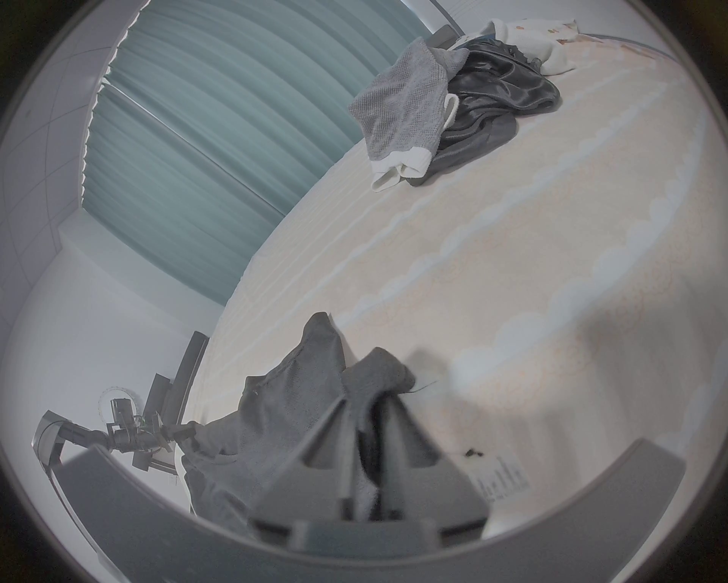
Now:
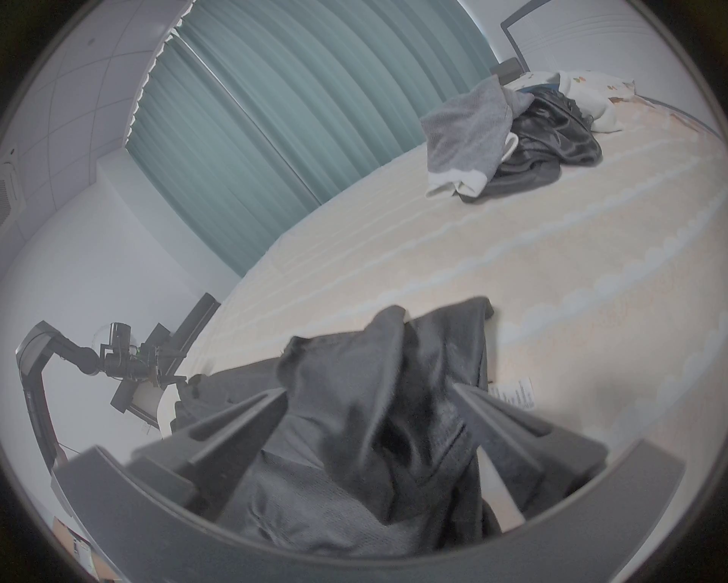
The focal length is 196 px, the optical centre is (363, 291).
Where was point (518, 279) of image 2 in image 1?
[486, 279]
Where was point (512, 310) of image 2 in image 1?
[483, 328]
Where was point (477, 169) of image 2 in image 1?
[418, 145]
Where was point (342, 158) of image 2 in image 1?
[296, 165]
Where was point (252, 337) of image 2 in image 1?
[233, 379]
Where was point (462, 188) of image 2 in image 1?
[405, 171]
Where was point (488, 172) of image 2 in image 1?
[431, 145]
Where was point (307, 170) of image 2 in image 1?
[264, 186]
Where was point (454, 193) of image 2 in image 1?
[400, 177]
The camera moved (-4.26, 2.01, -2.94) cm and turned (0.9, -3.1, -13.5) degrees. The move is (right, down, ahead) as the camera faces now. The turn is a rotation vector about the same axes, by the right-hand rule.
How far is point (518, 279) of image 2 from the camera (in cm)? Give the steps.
Match in image 1: (486, 279)
Lens distortion: too large to triangulate
Depth by eye ≈ 12.4 cm
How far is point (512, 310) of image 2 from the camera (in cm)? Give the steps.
Match in image 1: (483, 328)
Lens distortion: too large to triangulate
Depth by eye ≈ 11.3 cm
